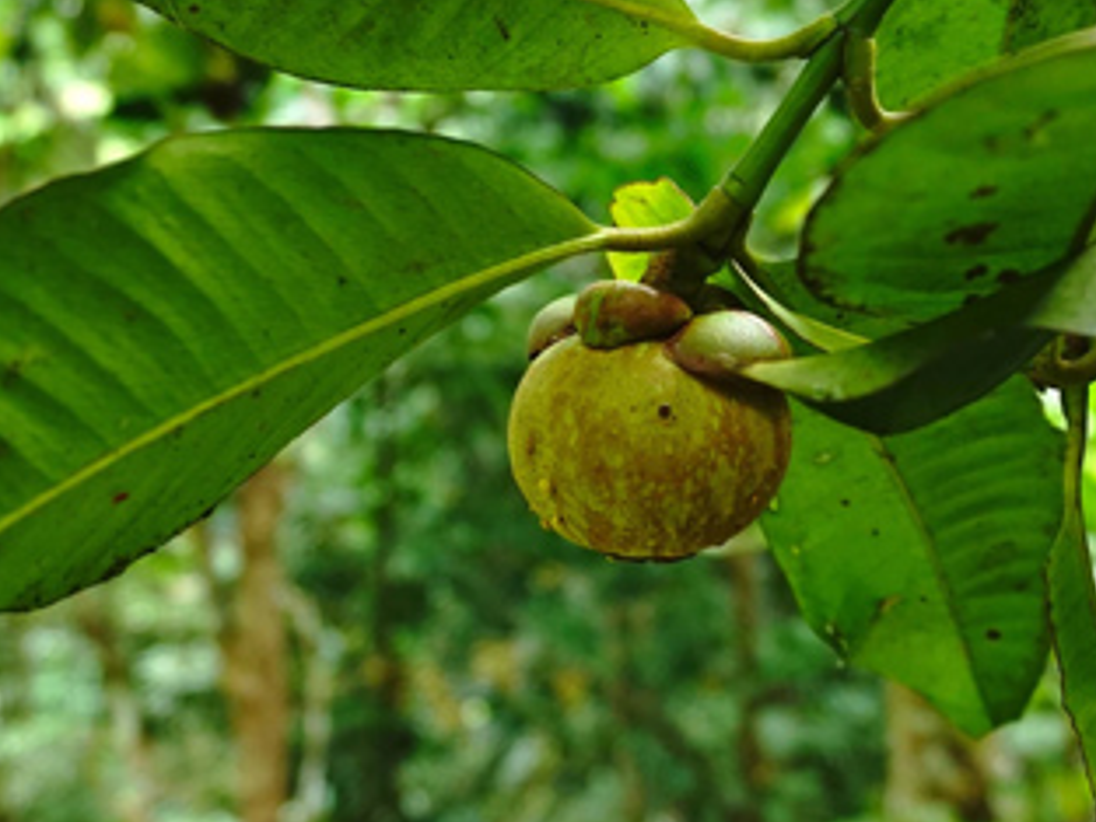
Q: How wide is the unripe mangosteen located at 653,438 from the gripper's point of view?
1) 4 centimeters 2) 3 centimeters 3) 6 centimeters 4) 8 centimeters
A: 3) 6 centimeters
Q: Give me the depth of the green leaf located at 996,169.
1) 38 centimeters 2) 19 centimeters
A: 1) 38 centimeters
